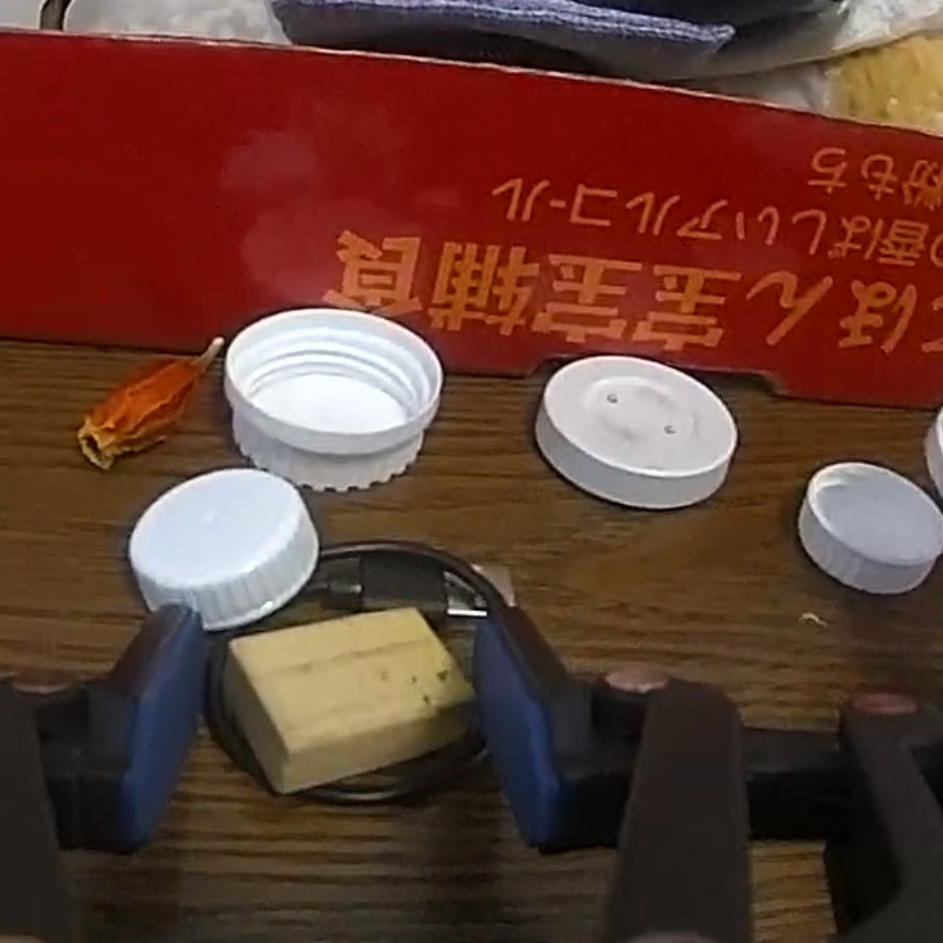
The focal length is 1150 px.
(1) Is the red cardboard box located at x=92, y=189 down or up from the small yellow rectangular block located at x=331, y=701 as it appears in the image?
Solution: Up.
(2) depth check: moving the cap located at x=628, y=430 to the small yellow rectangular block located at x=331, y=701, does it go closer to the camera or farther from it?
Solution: Closer.
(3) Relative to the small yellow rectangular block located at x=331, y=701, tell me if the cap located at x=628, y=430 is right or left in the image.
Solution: Right.
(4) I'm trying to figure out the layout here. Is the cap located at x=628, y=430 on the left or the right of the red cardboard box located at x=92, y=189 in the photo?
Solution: Right.
